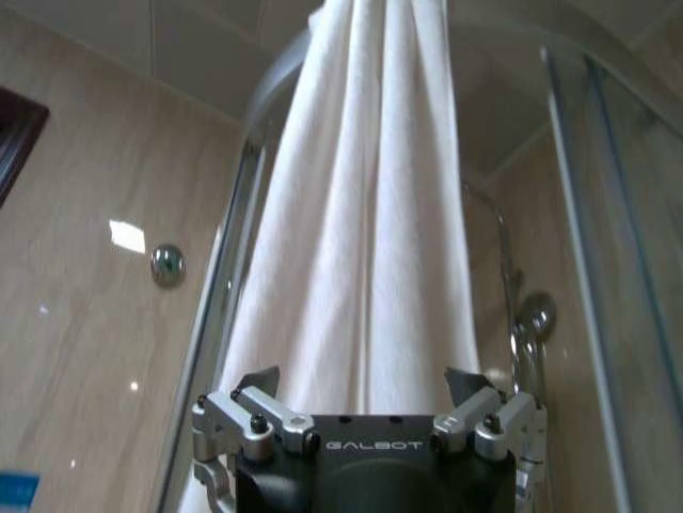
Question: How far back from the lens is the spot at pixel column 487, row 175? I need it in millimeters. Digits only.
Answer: 1191

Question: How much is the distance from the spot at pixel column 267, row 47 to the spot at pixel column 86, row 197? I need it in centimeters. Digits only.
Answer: 59

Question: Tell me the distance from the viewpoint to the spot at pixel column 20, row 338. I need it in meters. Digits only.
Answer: 0.82

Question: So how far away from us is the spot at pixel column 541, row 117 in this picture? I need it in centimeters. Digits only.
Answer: 101

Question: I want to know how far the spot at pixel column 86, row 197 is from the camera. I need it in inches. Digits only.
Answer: 38

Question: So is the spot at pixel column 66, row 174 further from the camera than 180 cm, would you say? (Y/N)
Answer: N.

